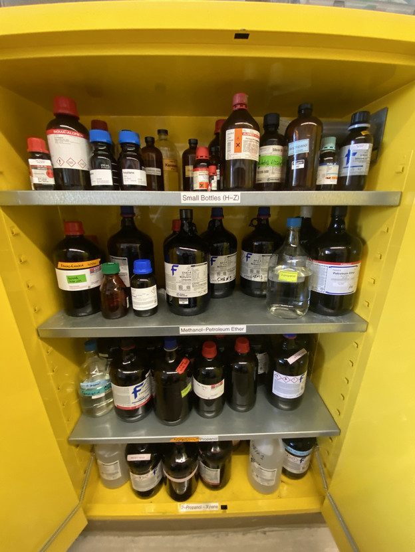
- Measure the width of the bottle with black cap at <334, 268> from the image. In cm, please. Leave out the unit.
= 13.9
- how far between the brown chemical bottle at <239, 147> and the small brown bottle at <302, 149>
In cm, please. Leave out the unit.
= 16.4
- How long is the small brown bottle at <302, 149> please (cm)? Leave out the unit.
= 22.4
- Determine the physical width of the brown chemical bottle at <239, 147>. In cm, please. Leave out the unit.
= 9.9
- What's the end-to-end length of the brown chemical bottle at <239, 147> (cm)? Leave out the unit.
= 24.4
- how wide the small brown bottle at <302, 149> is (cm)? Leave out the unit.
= 8.2
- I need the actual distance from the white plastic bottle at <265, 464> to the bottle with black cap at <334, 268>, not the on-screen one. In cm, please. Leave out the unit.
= 74.2
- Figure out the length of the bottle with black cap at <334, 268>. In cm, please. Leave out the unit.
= 30.9
